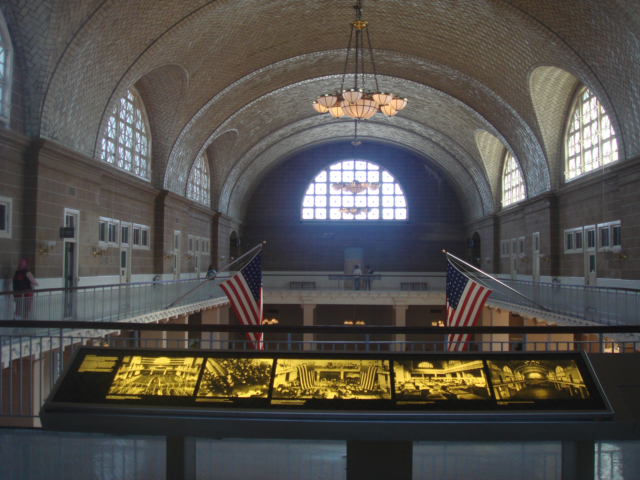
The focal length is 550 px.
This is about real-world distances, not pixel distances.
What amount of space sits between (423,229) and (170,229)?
18.4 m

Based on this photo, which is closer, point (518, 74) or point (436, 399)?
point (436, 399)

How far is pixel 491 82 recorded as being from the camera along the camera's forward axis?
20641 millimetres

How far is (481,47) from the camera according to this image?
19.0m

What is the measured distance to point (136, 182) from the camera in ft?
63.7

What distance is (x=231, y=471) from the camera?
4.38m

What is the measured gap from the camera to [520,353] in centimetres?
408

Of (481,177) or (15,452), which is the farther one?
(481,177)

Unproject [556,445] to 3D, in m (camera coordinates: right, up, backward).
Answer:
(2.12, -1.84, -4.92)

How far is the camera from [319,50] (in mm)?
21391

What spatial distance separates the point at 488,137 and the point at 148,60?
1765cm

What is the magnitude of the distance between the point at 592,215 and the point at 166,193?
1566cm

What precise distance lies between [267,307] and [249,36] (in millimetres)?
18660

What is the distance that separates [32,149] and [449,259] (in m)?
10.1

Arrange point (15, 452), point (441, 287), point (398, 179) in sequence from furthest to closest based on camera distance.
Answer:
point (398, 179) → point (441, 287) → point (15, 452)

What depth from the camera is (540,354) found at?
4.10m

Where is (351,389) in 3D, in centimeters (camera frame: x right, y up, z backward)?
(22, -105, -384)

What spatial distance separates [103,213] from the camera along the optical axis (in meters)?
17.9

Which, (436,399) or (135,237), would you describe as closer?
(436,399)

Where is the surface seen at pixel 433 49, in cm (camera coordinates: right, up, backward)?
(423, 708, -2044)

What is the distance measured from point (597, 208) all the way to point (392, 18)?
30.8ft

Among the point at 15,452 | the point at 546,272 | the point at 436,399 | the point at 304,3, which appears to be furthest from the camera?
the point at 546,272

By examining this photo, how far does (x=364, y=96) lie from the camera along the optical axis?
15.1 m
